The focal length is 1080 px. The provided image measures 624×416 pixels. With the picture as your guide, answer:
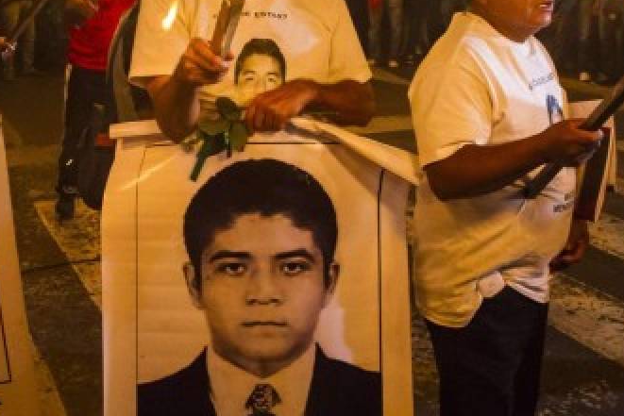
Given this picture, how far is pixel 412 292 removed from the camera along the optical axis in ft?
21.6

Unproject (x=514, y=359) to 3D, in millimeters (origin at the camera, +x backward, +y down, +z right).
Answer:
(-3181, 434, 576)

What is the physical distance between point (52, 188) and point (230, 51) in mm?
5599

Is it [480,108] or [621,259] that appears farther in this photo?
[621,259]

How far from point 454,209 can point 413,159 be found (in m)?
0.20

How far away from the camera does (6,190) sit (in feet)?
12.0

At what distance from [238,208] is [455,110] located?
2.43 ft

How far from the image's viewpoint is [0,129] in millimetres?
3677

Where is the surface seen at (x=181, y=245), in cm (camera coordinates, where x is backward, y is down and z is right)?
(-331, 12, -40)

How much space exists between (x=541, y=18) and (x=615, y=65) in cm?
1088

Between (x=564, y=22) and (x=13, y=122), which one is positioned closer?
(x=13, y=122)

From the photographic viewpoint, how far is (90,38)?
7134 millimetres

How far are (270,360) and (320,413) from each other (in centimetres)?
23

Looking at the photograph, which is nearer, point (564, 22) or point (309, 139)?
point (309, 139)

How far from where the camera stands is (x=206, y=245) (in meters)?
3.31

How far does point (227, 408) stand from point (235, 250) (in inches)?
19.6

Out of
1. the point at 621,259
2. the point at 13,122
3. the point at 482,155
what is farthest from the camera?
the point at 13,122

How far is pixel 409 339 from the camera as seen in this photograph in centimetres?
340

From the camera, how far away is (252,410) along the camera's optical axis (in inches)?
133

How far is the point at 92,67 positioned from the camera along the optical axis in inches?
284

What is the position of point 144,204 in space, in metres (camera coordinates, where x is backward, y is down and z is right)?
(-3.27, -0.01, -0.51)

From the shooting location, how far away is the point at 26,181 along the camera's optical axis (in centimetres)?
848

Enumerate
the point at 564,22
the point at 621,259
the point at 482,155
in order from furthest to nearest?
1. the point at 564,22
2. the point at 621,259
3. the point at 482,155
